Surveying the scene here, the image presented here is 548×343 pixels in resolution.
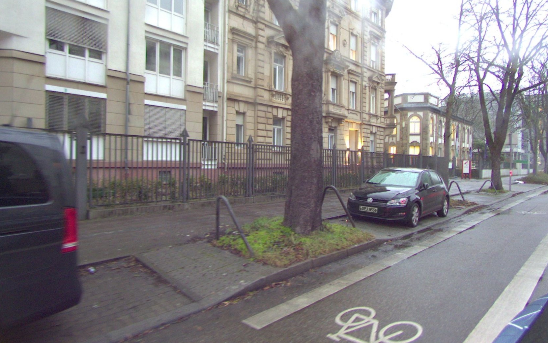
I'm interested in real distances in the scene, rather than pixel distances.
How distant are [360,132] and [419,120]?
16.0 meters

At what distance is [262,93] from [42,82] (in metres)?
11.1

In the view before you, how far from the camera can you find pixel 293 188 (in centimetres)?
632

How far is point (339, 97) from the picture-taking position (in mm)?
25446

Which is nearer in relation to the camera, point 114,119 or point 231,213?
point 231,213

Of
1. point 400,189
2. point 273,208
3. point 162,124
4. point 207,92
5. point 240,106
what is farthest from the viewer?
point 240,106

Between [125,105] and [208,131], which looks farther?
[208,131]

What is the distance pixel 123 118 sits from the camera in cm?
1349

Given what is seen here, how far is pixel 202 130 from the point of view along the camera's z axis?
17.3m

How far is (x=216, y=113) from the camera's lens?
17133 mm

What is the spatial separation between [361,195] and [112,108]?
10484 millimetres

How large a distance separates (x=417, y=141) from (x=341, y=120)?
18577mm

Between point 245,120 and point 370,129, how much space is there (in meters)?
14.3

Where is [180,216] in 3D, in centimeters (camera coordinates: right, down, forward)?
(-235, 108, 814)

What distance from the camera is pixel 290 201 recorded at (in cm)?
640

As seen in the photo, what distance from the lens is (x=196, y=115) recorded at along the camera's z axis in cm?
1617

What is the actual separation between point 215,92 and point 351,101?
14037 millimetres

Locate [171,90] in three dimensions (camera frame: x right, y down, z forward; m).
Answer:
(-4.91, -3.71, 15.24)

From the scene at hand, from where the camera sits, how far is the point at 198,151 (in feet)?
53.3

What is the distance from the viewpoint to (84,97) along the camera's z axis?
12.5m

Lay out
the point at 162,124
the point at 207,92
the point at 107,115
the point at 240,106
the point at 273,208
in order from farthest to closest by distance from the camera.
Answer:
1. the point at 240,106
2. the point at 207,92
3. the point at 162,124
4. the point at 107,115
5. the point at 273,208

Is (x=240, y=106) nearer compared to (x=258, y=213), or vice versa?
(x=258, y=213)

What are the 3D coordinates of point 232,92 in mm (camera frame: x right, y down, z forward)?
(-2305, -4183, 17805)
